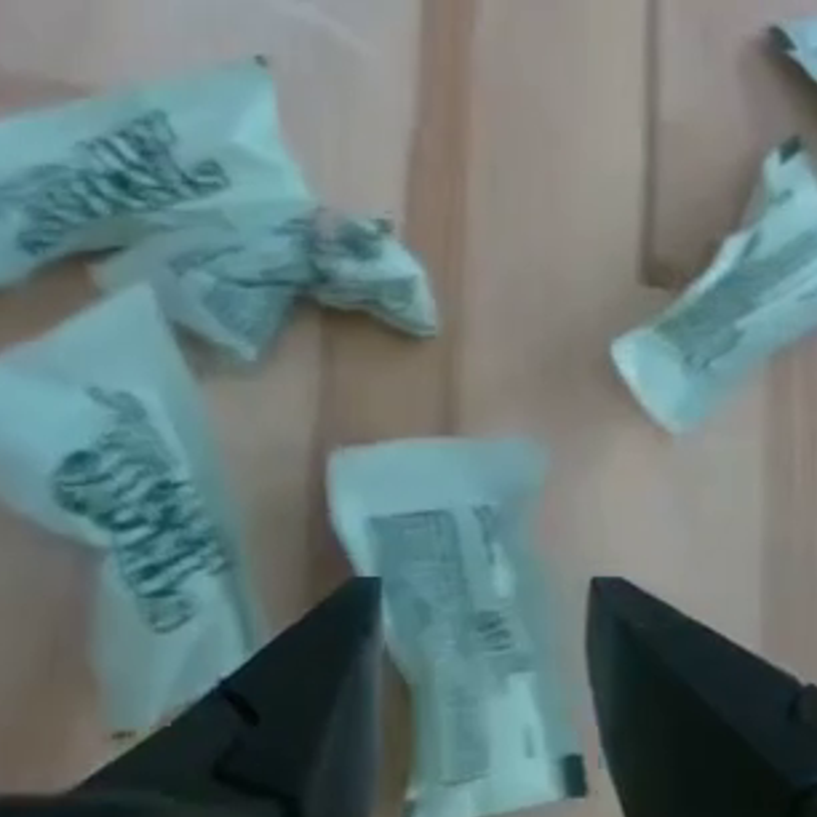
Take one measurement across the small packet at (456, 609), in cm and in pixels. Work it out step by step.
Physical size ~ 5.9 cm
Opposite edges: (432, 439), (485, 814)
Size in the image = sqrt((485 - 432)**2 + (814 - 439)**2) = 379 px
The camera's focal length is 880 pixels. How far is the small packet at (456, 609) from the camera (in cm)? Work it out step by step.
Depth = focal length * physical size / size in the image = 880 * 5.9 / 379 = 13.7 cm
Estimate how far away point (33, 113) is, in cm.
13.8
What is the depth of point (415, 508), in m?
0.140
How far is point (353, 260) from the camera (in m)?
0.133
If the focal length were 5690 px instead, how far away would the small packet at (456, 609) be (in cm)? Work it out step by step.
Depth = focal length * physical size / size in the image = 5690 * 5.9 / 379 = 88.6 cm
